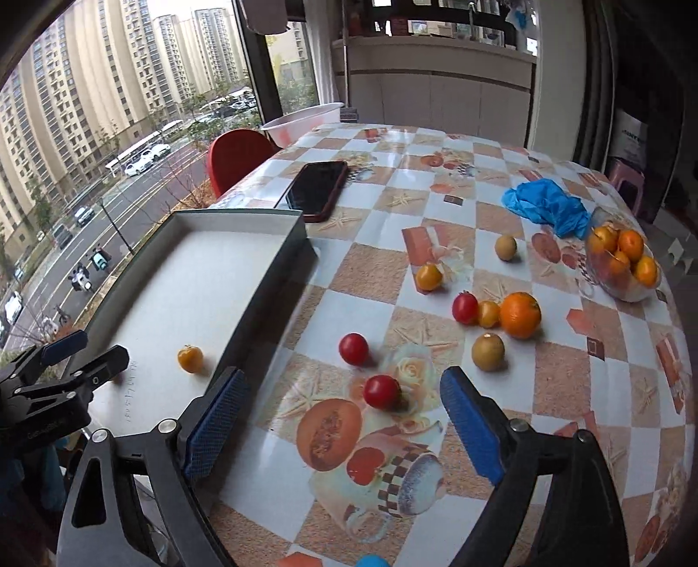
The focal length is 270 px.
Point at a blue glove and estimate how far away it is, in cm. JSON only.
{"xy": [545, 207], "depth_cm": 25.4}
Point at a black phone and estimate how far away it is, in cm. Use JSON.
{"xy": [319, 190], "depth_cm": 34.6}
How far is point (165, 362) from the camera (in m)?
0.205
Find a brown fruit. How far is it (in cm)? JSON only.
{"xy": [487, 351], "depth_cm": 16.2}
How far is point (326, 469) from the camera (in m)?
0.148
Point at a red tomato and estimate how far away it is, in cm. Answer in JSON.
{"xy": [382, 391], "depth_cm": 15.9}
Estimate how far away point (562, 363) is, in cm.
16.2
